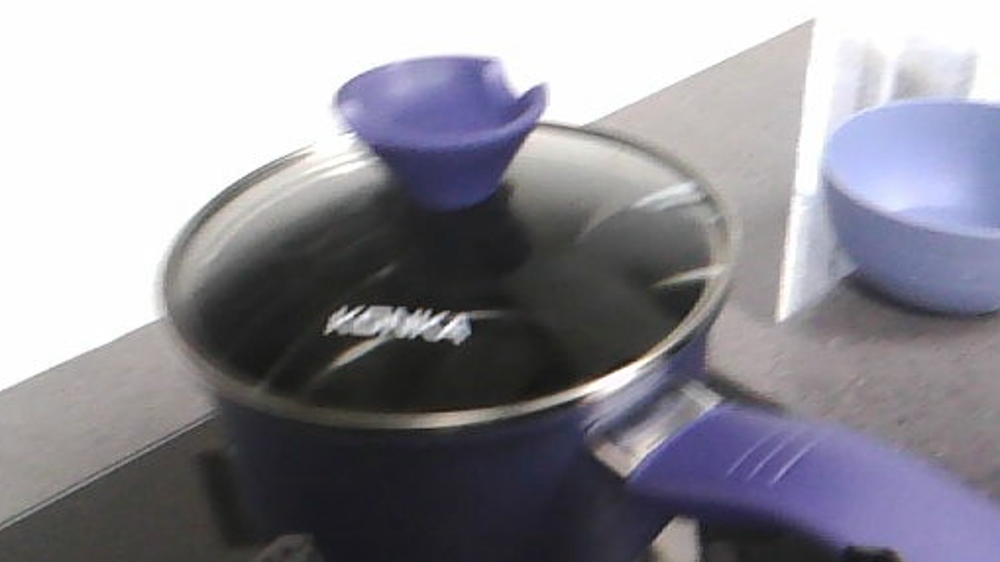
Is this statement false or true: the pot lid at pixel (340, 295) is larger than the blue cupped knob in real life? -> true
If the picture were flipped upside down, would the blue cupped knob be above the pot lid? -> no
If a gripper can open just wide enough to grasp the pot lid, can it open wide enough to grasp the blue cupped knob? -> yes
